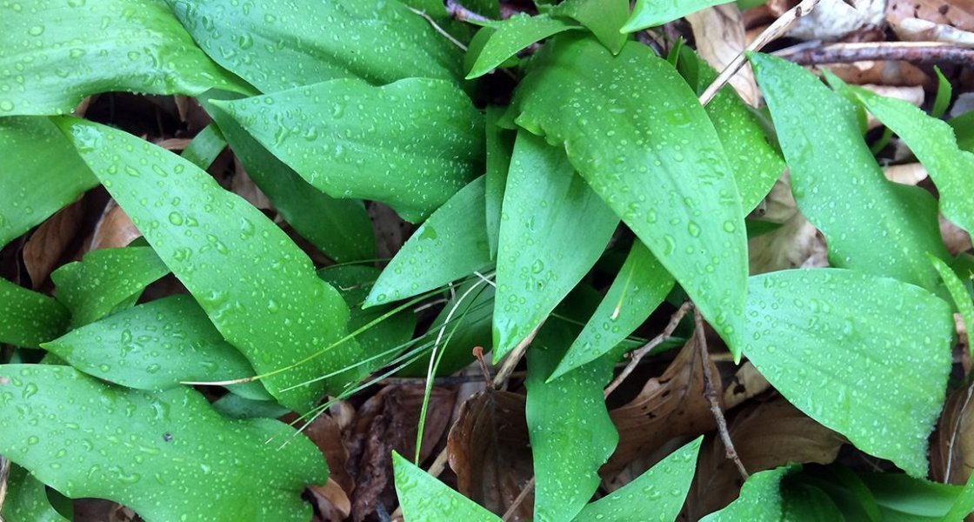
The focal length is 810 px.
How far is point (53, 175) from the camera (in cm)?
33.3
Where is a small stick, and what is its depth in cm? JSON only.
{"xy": [713, 398], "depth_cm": 35.1}
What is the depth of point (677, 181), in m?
0.284
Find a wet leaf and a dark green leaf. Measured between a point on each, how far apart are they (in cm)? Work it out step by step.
Wet leaf: pixel (648, 161), depth ≈ 28.6 cm
Dark green leaf: pixel (855, 355), depth ≈ 31.5 cm
Offset across the image ≈ 11.2 cm
Depth offset = 31.5 − 28.6 = 2.9 cm
Distance = √(offset across the image² + depth offset²) = √(11.2² + 2.9²) = 11.6 cm
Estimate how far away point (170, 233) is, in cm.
29.5
